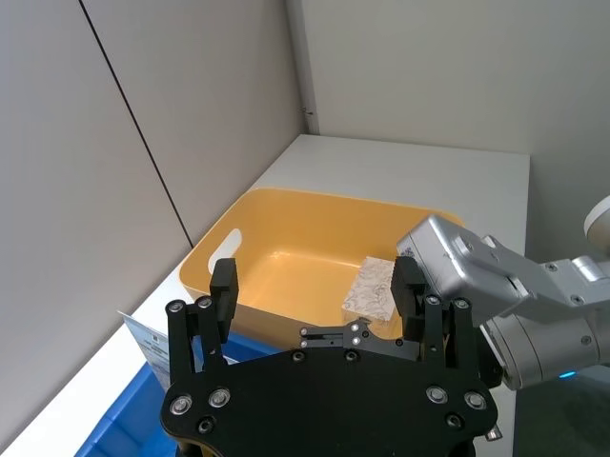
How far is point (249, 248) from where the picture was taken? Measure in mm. Maybe 574mm.
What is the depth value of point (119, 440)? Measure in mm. Approximately 363mm.
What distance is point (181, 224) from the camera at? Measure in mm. The depth is 638mm.
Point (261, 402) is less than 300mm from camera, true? yep
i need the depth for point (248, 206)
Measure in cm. Depth: 55cm.
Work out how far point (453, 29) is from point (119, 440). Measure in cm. Estimated: 82cm.
